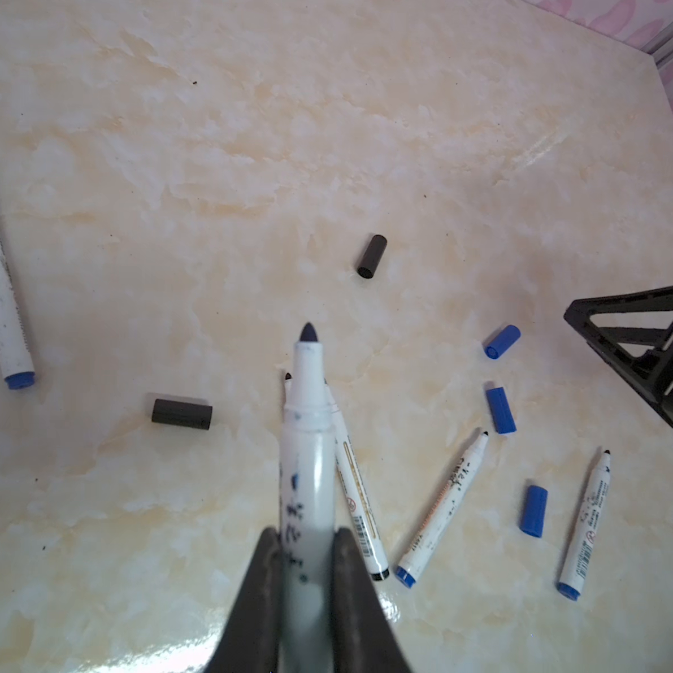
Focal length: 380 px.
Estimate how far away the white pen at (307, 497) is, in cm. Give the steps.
Real size ≈ 1.2 cm
Edge pixels: (280, 497), (334, 497)
Size in pixels = 334 - 280 = 54 px
Depth = focal length * real size / size in pixels = 380 * 1.2 / 54 = 8.4 cm
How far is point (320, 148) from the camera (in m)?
0.326
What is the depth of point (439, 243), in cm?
34.5
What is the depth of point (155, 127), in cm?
28.0
